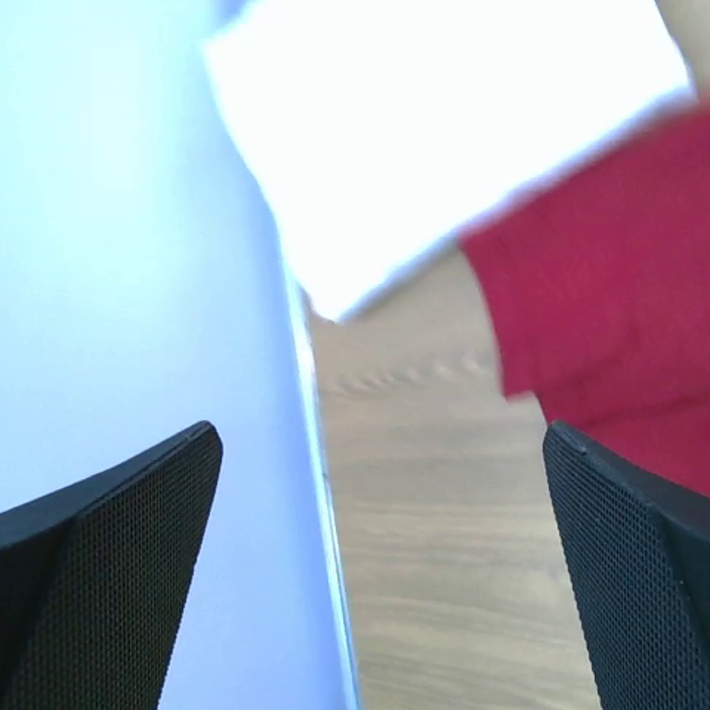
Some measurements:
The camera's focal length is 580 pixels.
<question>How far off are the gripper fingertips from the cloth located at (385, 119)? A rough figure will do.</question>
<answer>That's about 248 mm.</answer>
